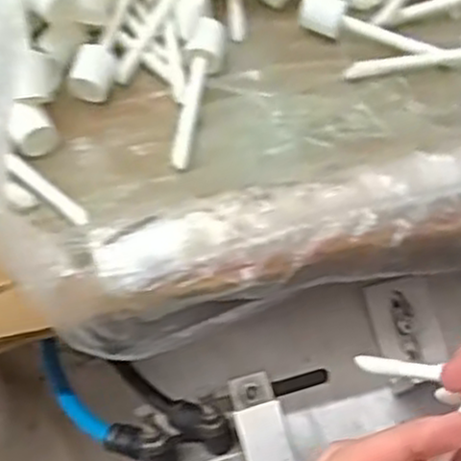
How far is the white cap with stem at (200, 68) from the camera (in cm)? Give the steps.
Opposite edges: (205, 16), (184, 170)
Actual span ≈ 7.4 cm
Span in the image = √((205 − 184)² + (170 − 16)²) = 155 px
Focal length ≈ 740 px
Depth = focal length × actual span / span in the image = 740 × 7.4 / 155 = 35.3 cm
